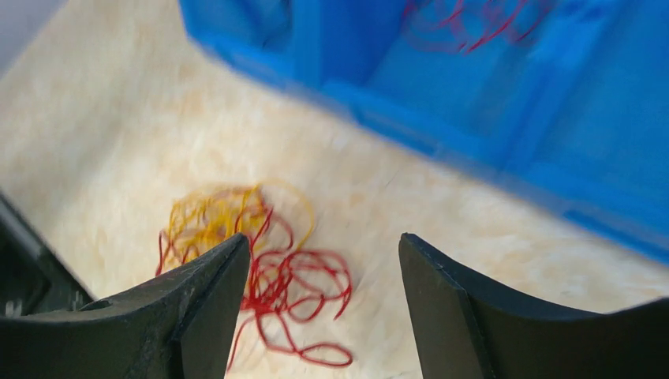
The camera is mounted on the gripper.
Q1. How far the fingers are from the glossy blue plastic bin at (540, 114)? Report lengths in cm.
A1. 12.7

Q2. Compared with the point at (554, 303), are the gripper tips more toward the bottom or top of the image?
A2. top

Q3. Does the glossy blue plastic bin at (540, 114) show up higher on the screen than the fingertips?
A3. yes

